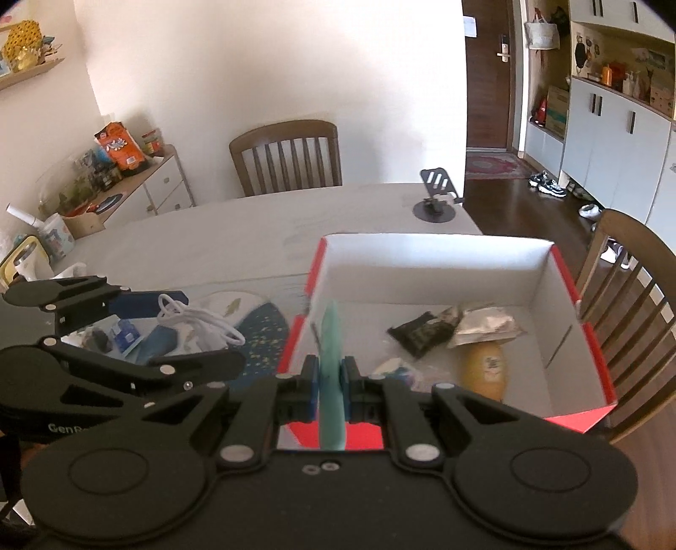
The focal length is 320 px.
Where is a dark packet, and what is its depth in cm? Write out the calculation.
Pixel: (423, 332)
Opposite edges: (421, 314), (436, 346)
Apparent span = √((436 - 421)² + (346 - 314)²) = 35 px
Physical span ≈ 4.0 cm
Distance from the camera = focal length · physical span / apparent span = 320 · 4.0 / 35 = 36.6 cm
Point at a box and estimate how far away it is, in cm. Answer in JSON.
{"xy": [435, 239], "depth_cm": 33.4}
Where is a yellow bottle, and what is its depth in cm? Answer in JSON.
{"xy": [484, 368], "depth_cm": 27.2}
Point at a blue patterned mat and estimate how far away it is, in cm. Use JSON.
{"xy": [262, 334], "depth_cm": 40.8}
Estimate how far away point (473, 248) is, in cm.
33.2
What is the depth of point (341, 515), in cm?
4.2
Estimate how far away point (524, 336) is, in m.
0.34
